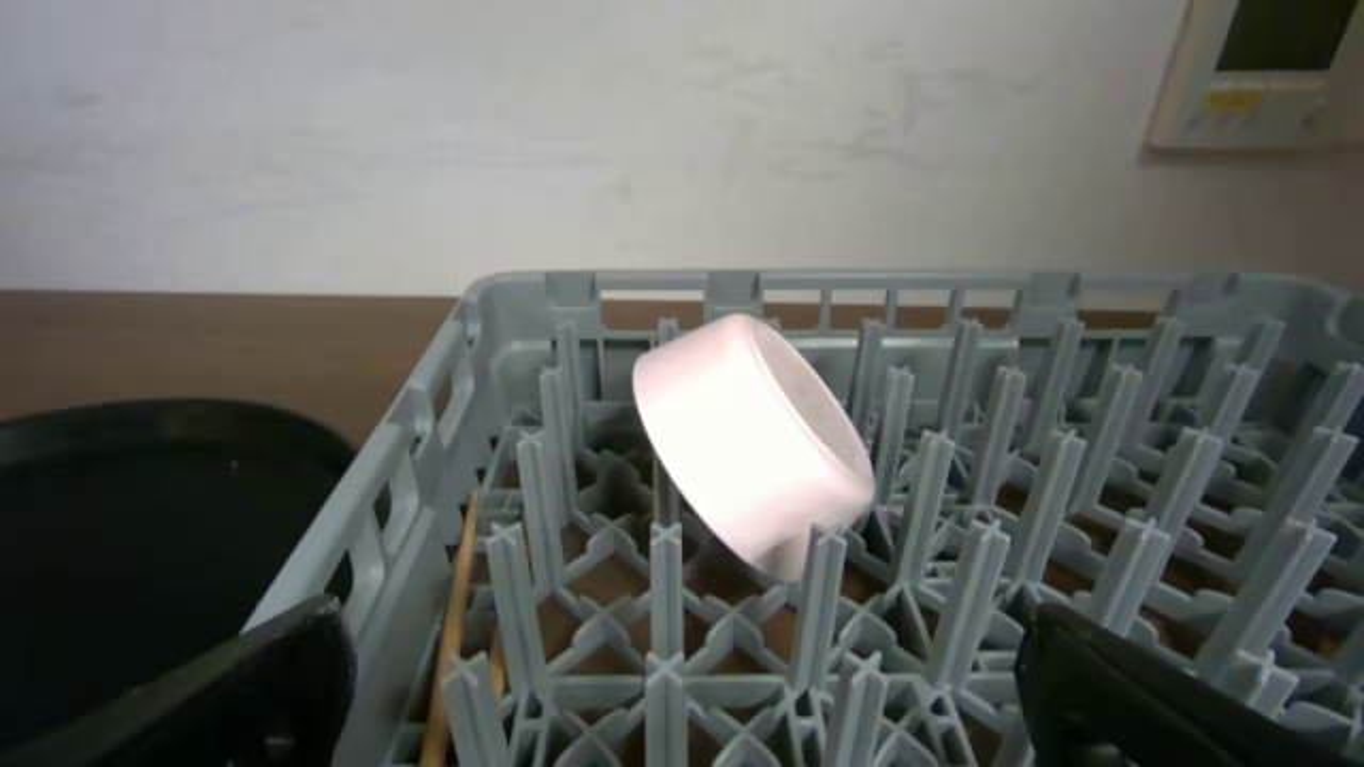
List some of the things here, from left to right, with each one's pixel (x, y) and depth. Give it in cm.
black round tray: [137, 540]; 35.4 cm
wooden chopstick: [437, 727]; 24.7 cm
white ceramic cup: [747, 431]; 26.0 cm
gray plastic dish rack: [1164, 461]; 39.4 cm
white wall control panel: [1243, 73]; 52.3 cm

